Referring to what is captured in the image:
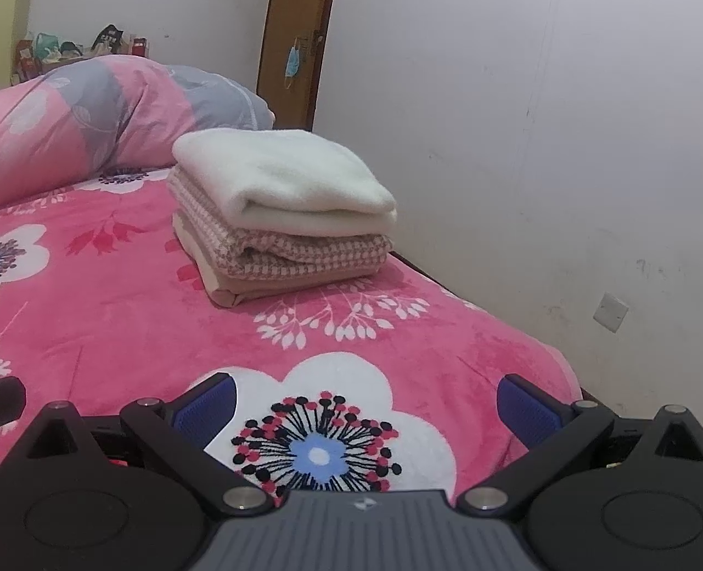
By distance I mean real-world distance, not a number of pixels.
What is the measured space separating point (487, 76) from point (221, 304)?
109.3 centimetres

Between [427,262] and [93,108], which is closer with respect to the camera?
[93,108]

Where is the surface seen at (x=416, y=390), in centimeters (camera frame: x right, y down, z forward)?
(6.0, 9.8, 37.3)

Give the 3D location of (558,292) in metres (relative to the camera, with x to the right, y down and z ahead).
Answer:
(0.587, 0.019, 1.066)

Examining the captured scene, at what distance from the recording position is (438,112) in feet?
4.28

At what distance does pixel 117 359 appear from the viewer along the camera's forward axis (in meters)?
0.35

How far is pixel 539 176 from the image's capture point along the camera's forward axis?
104.6 cm

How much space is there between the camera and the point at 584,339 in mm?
1017

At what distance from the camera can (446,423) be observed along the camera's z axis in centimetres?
34.6

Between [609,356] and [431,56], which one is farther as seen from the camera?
[431,56]

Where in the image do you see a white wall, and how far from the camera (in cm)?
(578, 135), 91.7 cm

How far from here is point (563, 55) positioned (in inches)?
34.73

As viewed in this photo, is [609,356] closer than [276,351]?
No

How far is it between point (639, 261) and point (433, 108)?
2.783 feet

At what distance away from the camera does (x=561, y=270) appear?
1051 mm

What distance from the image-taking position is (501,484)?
0.06 metres

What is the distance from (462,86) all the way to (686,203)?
2.575 feet

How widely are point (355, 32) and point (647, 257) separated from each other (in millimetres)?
1473
